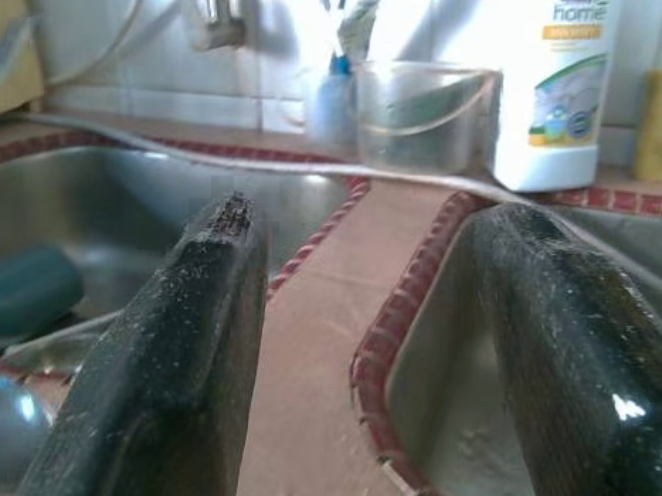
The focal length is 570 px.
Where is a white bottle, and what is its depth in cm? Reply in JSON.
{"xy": [546, 112], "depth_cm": 42.6}
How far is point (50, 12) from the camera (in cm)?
71.3
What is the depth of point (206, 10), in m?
0.569
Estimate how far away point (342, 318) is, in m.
0.303
